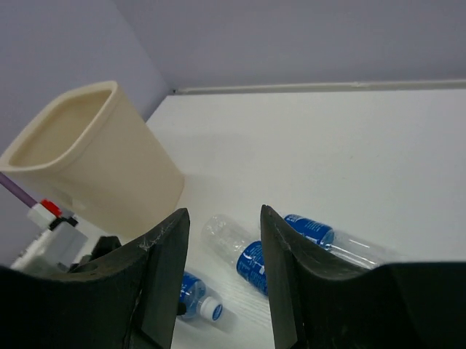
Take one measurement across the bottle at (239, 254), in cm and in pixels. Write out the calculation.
Real size ≈ 5.8 cm
Endpoints: (230, 265), (253, 240)
Apparent size = √((253 - 230)² + (265 - 240)²) = 34 px
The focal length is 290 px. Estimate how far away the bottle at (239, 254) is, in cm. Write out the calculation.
Distance from the camera = focal length × real size / apparent size = 290 × 5.8 / 34 = 49.5 cm
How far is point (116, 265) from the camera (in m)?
0.077
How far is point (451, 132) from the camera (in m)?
0.489
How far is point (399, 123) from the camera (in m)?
0.542
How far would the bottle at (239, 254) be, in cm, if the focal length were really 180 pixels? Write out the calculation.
Distance from the camera = focal length × real size / apparent size = 180 × 5.8 / 34 = 30.7 cm
